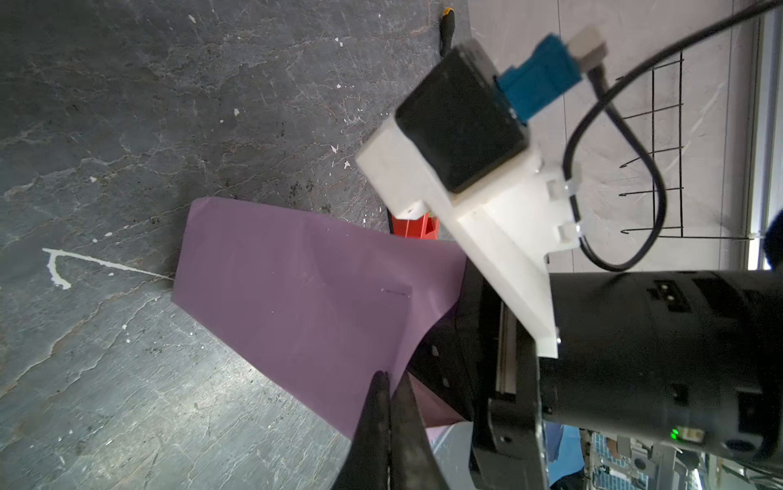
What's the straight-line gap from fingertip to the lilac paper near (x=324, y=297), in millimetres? 47 mm
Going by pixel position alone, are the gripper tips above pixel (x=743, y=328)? no
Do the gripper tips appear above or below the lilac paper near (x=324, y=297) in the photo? below
